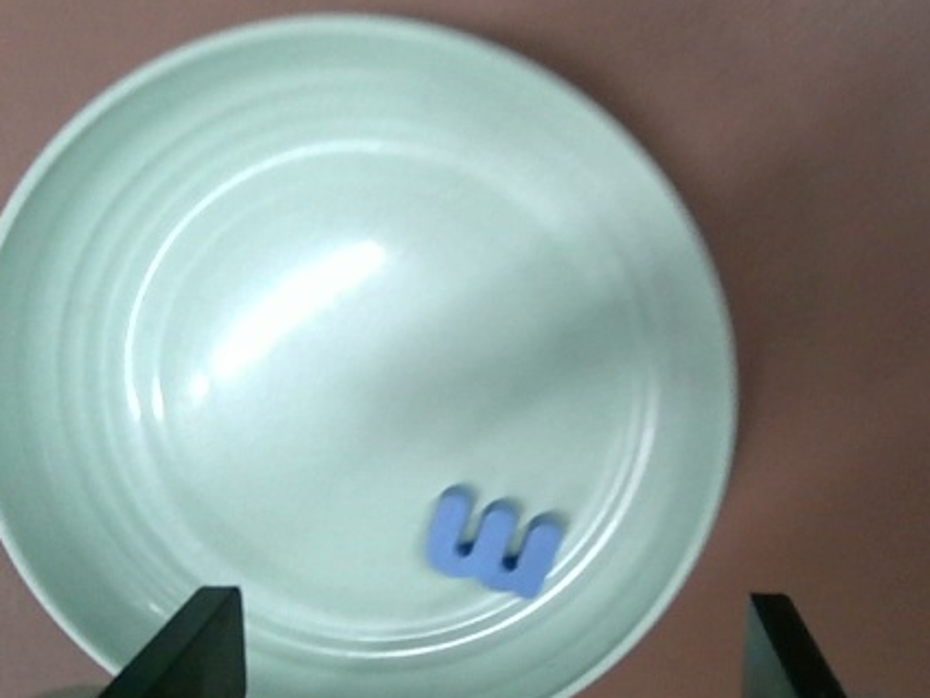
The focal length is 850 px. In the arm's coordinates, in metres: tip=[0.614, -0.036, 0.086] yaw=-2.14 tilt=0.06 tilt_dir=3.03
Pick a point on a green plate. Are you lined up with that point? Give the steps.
Green plate: at (284, 264)
Spot straight below the gripper: (508, 488)
Gap right in the picture ≈ -0.060 m
Gap up in the picture ≈ 0.066 m
Picture right, in the arm's axes = (cos(yaw), sin(yaw)) = (cos(-2.14), sin(-2.14)) = (-0.539, -0.842)
Picture up, in the arm's axes = (-sin(yaw), cos(yaw)) = (0.842, -0.539)
Move = gap right · picture right + gap up · picture up = -0.060 · (-0.539, -0.842) + 0.066 · (0.842, -0.539) = (0.088, 0.015) m
Target = tip + move = (0.614, -0.036) + (0.088, 0.015) = (0.702, -0.021) m
Distance to move = √(0.088² + 0.015²) = 0.089 m
Lined up (within 0.02 m)? 0.089 ≥ 0.02, so no
